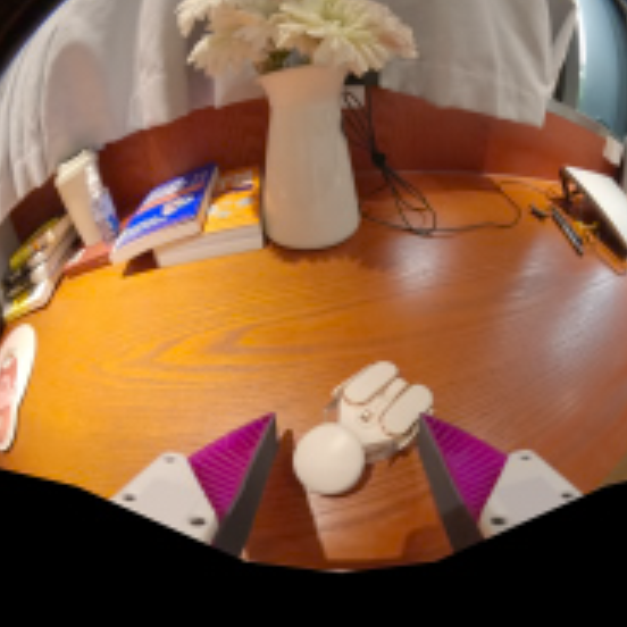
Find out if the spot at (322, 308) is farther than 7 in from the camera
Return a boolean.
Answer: true
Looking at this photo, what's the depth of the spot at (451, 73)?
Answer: ~0.267 m
